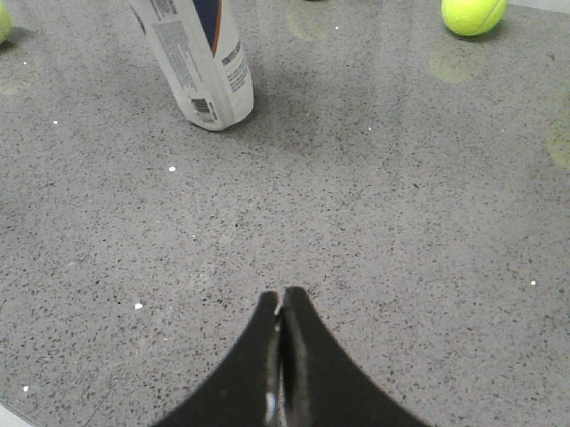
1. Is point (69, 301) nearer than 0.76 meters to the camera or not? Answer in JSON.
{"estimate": true}
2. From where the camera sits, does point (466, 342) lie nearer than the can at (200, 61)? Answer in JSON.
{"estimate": true}
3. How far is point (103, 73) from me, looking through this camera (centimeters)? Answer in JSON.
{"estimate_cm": 49.4}
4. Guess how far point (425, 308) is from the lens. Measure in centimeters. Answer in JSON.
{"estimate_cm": 29.5}
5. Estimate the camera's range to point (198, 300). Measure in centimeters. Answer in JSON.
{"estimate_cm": 30.5}
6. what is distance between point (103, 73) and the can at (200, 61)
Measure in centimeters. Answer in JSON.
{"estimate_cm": 18.9}
